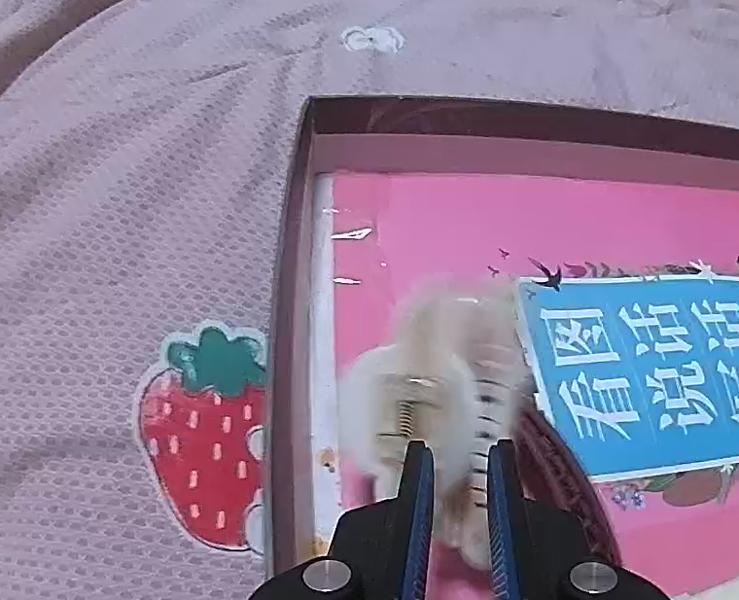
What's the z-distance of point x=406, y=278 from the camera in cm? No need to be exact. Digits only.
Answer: 22
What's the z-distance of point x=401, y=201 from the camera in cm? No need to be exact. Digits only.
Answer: 25
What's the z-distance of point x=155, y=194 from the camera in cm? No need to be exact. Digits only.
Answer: 23
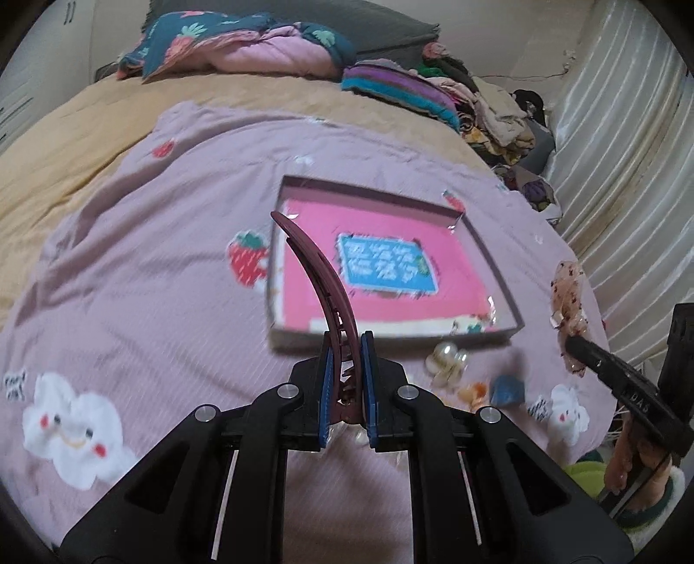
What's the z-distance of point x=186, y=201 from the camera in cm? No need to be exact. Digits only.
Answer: 28
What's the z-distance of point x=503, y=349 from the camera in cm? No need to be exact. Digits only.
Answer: 30
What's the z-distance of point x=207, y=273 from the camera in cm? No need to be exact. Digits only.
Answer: 24
